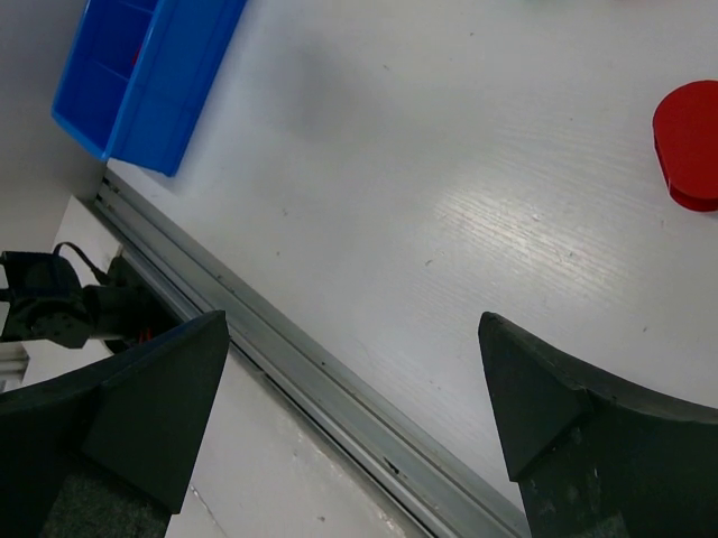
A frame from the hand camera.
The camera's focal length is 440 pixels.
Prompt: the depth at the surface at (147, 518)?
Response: The surface at (147, 518) lies at roughly 9.8cm from the camera.

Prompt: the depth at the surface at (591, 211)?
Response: The surface at (591, 211) lies at roughly 27.3cm from the camera.

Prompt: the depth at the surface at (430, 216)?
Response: The surface at (430, 216) lies at roughly 33.7cm from the camera.

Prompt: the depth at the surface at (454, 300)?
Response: The surface at (454, 300) lies at roughly 31.7cm from the camera.

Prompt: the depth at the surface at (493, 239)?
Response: The surface at (493, 239) lies at roughly 30.7cm from the camera.

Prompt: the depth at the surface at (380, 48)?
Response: The surface at (380, 48) lies at roughly 38.5cm from the camera.

